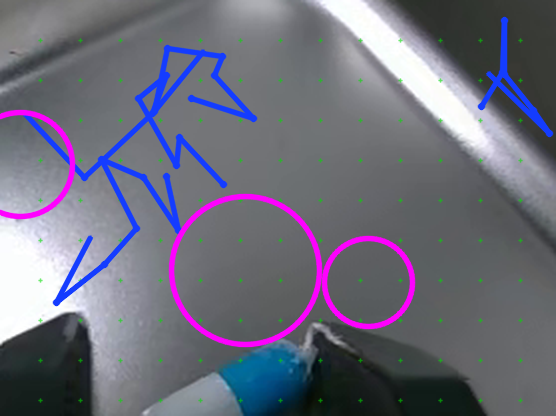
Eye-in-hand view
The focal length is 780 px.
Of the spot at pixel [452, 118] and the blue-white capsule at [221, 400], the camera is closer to the blue-white capsule at [221, 400].
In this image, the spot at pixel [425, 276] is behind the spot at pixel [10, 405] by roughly 5.0 centimeters.
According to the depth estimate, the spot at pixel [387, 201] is 12.4 centimeters from the camera.
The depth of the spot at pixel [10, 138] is 11.4 centimeters.
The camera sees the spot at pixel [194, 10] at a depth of 13.2 centimeters.
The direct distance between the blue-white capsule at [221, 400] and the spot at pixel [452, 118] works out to 6.2 centimeters.
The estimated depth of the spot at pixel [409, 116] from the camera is 13.2 centimeters.
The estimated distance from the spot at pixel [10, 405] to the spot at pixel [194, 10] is 8.2 centimeters.
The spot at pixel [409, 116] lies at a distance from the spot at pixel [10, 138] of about 6.3 centimeters.
